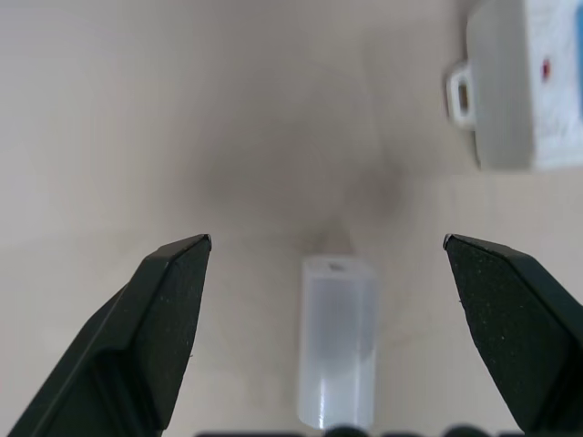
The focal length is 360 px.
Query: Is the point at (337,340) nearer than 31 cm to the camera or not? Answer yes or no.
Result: yes
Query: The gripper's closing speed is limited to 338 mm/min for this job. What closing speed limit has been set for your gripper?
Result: The gripper's closing speed is limited to 338 mm/min.
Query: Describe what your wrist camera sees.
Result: Two black gripper fingers reach in from the lower left and lower right, with a pale, whitish oblong object between them on a plain light surface. In the upper right corner is part of a white box-like object with a small loop on its side, a red spot and a blue area. The view is somewhat blurry.
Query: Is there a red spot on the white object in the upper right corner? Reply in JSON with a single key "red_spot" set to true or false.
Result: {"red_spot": true}
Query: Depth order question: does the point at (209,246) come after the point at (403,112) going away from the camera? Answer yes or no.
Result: no
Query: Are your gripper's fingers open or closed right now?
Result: The gripper's fingers are open.
